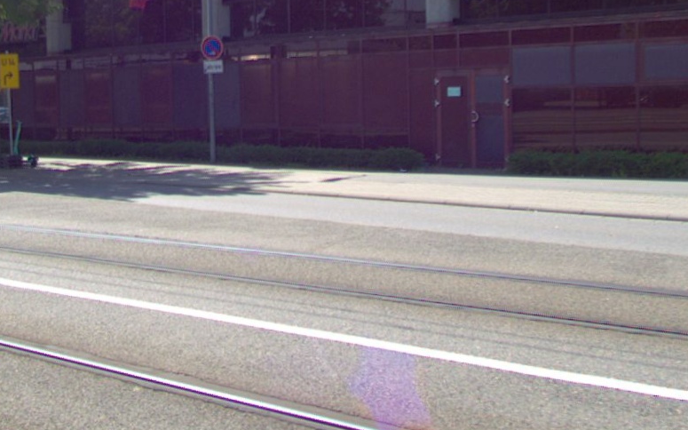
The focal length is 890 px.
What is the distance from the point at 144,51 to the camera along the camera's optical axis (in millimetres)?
28838

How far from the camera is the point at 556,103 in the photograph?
781 inches

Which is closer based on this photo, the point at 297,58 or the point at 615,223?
the point at 615,223

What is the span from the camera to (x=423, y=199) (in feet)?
44.8

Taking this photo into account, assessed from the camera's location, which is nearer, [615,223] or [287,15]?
[615,223]

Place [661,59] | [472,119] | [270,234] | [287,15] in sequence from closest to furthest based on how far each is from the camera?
[270,234] < [661,59] < [472,119] < [287,15]

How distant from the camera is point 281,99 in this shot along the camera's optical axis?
917 inches

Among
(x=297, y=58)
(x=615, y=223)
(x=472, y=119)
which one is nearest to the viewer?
(x=615, y=223)

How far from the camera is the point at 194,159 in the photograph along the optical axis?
79.0 feet

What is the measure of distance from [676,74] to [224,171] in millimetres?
9926

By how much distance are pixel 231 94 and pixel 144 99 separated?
3307mm

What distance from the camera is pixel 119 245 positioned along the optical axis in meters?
8.50

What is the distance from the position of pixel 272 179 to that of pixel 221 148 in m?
6.41

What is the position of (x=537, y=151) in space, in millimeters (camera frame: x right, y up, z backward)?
(4041, 1368, -19978)

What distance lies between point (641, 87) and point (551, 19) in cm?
363

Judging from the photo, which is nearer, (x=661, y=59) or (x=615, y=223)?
(x=615, y=223)

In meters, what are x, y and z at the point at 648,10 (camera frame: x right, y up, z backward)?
(6.61, 4.44, -20.69)

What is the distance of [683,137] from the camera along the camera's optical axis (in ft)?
61.4

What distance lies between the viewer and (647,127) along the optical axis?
19.0m

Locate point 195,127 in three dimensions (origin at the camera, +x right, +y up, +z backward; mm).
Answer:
(-4193, 2381, -24823)

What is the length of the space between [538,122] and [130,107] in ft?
40.2

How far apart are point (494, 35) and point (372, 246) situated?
521 inches

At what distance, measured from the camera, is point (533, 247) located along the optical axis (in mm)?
7937
